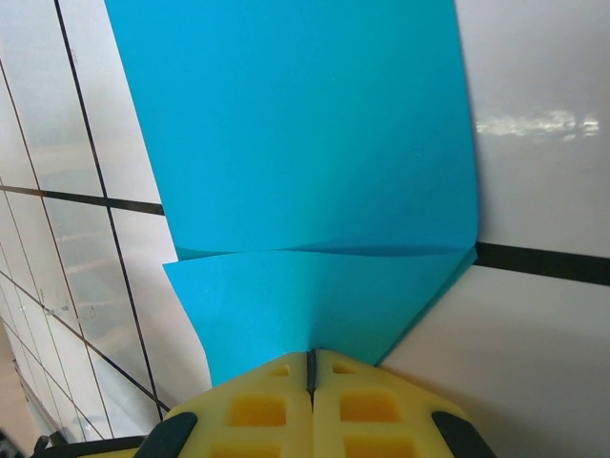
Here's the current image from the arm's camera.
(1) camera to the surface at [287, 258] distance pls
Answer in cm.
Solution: Approx. 9.2 cm.
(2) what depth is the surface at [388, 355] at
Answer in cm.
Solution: Approx. 8.0 cm.
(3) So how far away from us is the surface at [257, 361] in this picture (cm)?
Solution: Approx. 11.4 cm.
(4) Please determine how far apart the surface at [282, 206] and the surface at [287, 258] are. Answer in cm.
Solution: Approx. 1.3 cm.
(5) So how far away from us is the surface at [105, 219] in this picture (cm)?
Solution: Approx. 16.5 cm.
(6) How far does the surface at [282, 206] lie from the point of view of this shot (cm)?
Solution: Approx. 8.9 cm.
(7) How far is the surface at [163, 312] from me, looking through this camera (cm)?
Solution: Approx. 15.1 cm.
